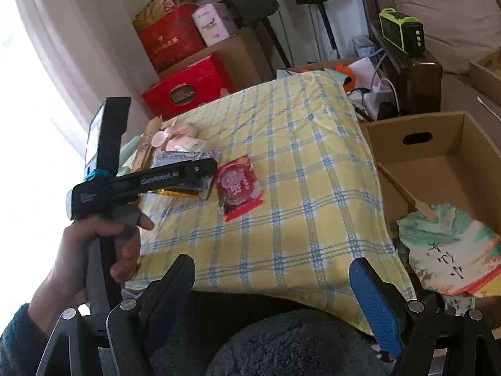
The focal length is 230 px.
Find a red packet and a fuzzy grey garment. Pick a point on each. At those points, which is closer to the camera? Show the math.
Red packet: at (239, 186), depth: about 24.1 cm
Fuzzy grey garment: at (297, 370), depth: about 11.5 cm
Compare the depths: 11.5 < 24.1
Closer to the camera: fuzzy grey garment
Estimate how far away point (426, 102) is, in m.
0.379
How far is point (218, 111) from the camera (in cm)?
42.0
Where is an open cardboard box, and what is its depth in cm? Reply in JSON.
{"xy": [447, 134], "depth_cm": 35.7}
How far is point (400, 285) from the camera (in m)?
0.161
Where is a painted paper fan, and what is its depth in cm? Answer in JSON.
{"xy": [450, 246], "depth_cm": 25.6}
